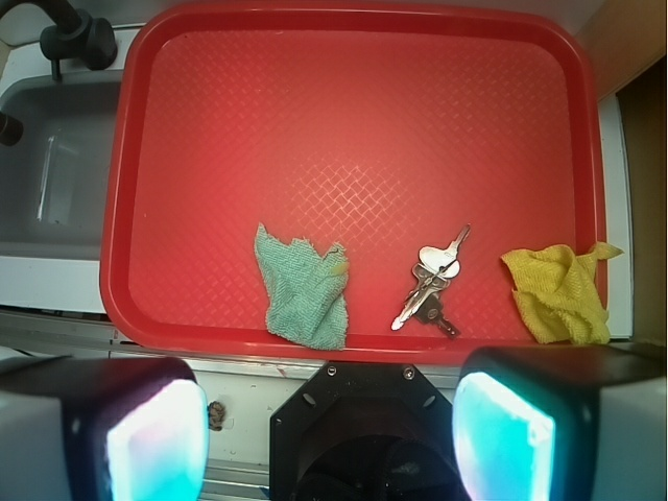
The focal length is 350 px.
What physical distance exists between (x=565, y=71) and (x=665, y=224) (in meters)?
0.163

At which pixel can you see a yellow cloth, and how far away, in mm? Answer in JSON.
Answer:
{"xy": [557, 290], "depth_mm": 255}

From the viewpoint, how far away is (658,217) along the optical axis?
0.265m

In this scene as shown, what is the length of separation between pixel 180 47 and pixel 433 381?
1.227 feet

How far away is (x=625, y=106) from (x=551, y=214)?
138 millimetres

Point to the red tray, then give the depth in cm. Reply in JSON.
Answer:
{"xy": [356, 115], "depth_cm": 29.8}

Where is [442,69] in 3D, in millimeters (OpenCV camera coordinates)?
(112, -167, 300)

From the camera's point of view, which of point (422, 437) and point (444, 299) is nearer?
point (422, 437)

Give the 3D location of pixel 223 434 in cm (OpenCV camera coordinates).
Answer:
(-8.1, 15.5, 29.2)

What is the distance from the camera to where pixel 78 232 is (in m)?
0.315

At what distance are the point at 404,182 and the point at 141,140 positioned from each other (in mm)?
237

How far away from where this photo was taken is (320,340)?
25.9cm

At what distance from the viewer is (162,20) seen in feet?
1.008

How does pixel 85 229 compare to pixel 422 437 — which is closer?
pixel 422 437

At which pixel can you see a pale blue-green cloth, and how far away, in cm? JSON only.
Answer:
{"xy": [303, 286], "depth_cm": 26.7}

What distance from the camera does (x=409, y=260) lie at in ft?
0.939

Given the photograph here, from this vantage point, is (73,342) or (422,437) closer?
(422,437)

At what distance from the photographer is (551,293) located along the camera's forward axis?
0.254m

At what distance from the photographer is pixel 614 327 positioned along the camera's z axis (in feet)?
0.926

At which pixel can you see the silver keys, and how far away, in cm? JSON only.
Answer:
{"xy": [430, 280], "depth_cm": 27.9}

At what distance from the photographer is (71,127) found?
1.067ft
